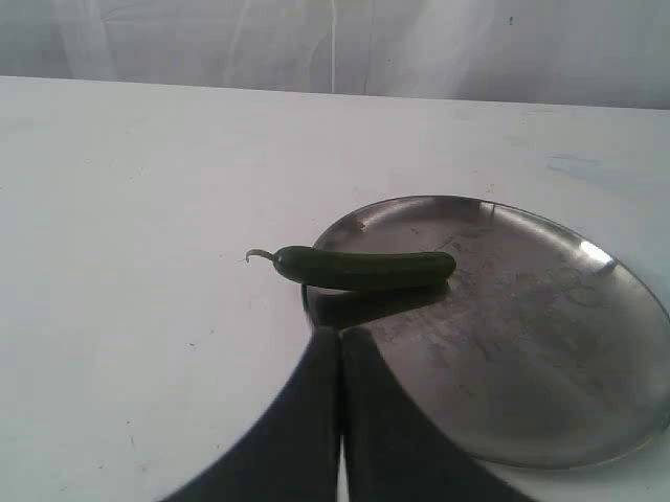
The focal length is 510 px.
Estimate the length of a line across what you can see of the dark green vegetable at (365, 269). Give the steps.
True size ~ 13.4 cm
Opposite edges: (274, 266), (451, 273)
Size in pixels = sqrt((451 - 274)**2 + (273 - 266)**2) = 177 px
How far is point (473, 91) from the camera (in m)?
0.772
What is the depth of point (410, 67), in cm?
75.3
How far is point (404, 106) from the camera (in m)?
0.713
